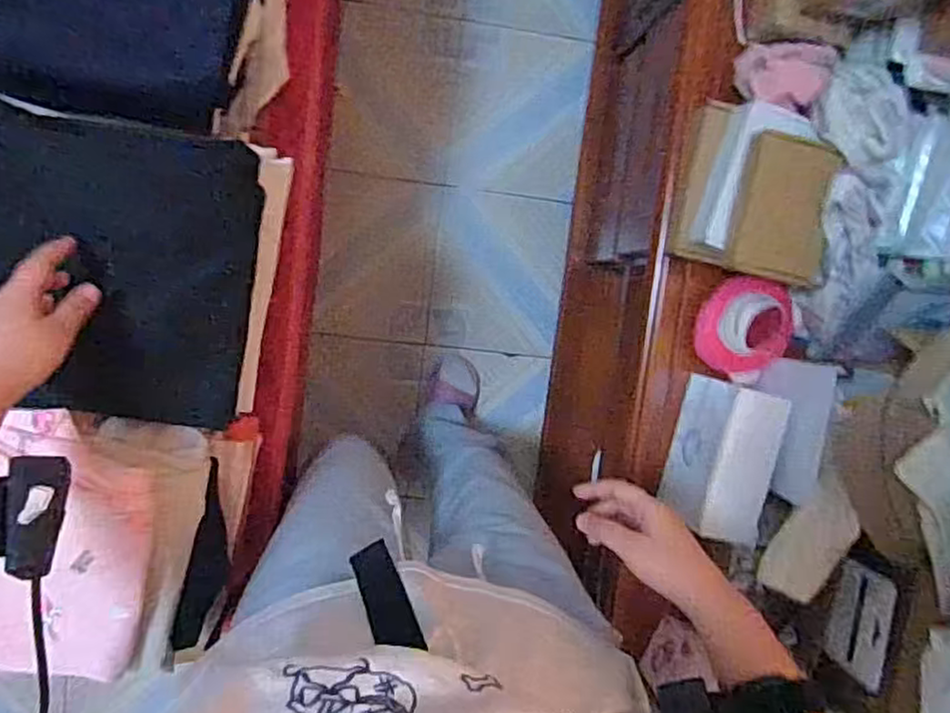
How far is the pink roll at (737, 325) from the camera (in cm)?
72.6
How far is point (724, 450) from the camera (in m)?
0.691
